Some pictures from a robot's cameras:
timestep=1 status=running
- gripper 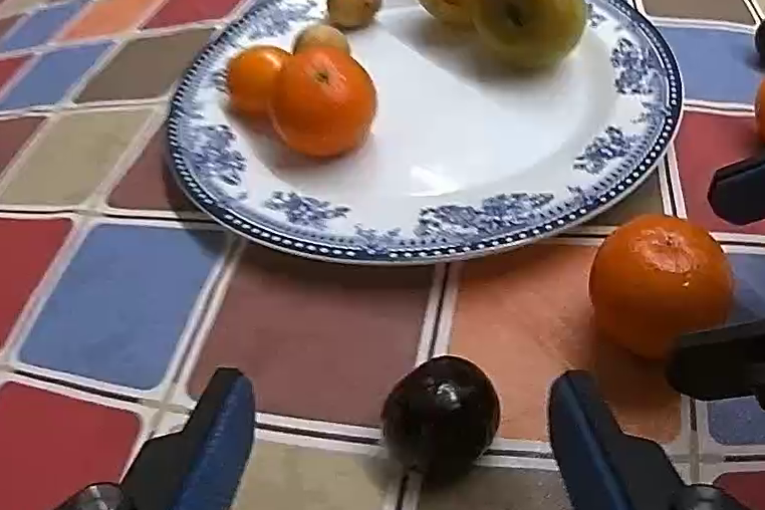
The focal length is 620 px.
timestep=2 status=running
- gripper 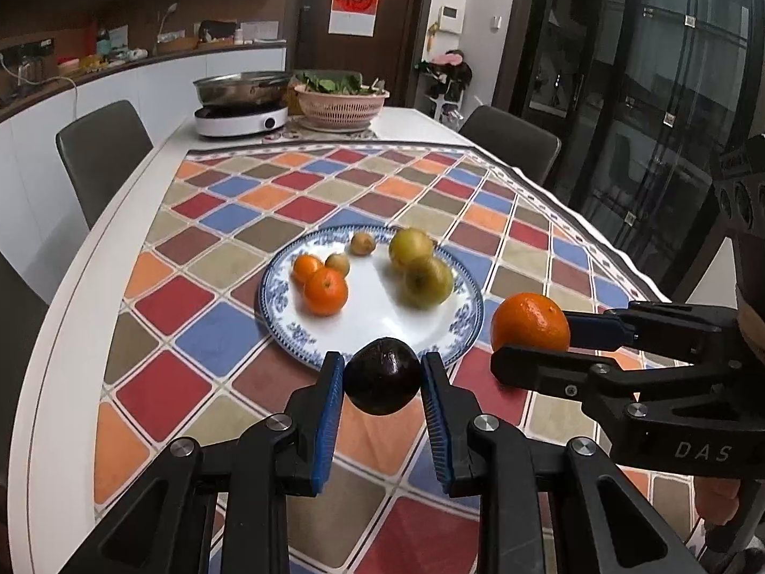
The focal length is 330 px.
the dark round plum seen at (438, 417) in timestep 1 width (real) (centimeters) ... 2.9
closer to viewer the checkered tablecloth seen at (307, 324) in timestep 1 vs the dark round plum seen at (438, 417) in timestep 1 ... dark round plum
